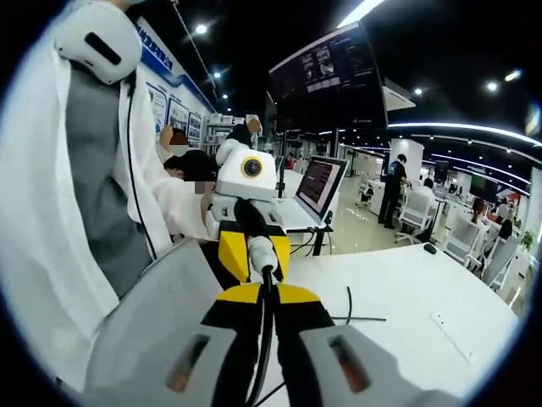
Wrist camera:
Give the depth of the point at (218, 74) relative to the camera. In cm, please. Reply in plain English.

Its depth is about 280.4 centimetres.

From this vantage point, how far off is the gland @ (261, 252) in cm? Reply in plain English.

Around 13.4 centimetres.

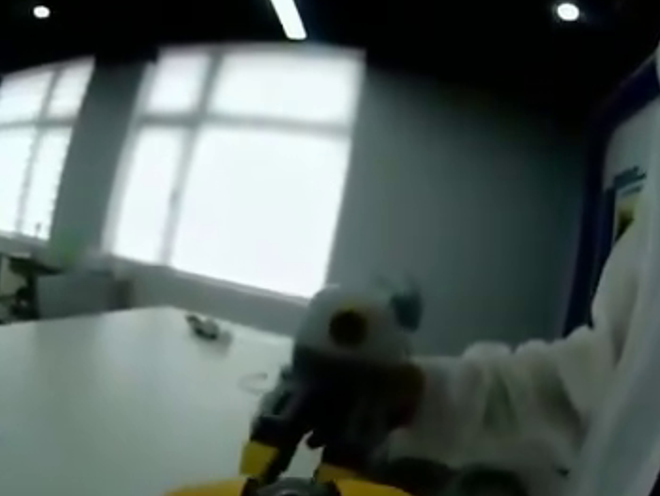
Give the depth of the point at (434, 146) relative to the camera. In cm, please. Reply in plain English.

Its depth is about 246.1 centimetres.

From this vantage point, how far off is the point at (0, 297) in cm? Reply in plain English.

Around 239.0 centimetres.

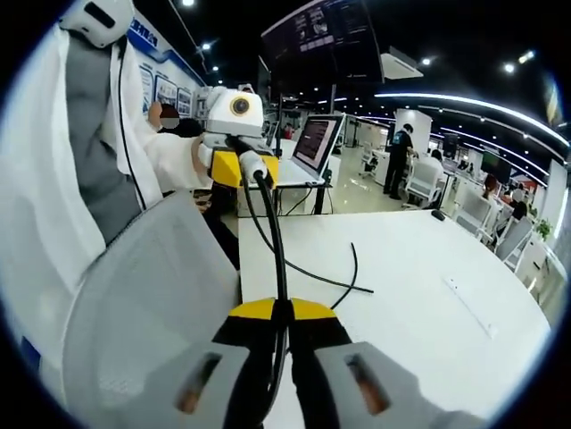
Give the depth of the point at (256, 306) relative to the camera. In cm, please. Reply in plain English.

Its depth is about 9.4 centimetres.

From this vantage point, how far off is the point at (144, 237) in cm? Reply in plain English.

Around 19.7 centimetres.

